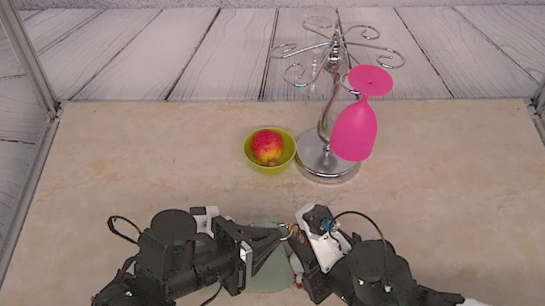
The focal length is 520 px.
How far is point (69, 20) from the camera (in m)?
1.104
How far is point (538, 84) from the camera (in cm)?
124.2
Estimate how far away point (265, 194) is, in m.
1.071
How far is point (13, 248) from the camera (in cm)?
99.9
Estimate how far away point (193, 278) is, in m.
0.675
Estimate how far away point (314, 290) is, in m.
0.720
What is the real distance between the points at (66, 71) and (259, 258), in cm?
73.4
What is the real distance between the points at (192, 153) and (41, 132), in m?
0.391
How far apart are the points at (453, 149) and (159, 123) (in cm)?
66.7
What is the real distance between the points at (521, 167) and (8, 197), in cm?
109.0
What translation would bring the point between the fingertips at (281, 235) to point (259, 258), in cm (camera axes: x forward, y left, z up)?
-4.5, 3.1, -2.5
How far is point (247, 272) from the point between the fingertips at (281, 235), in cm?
8.8
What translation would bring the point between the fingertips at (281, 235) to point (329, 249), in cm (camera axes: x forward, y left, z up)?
-7.9, -6.4, -0.5
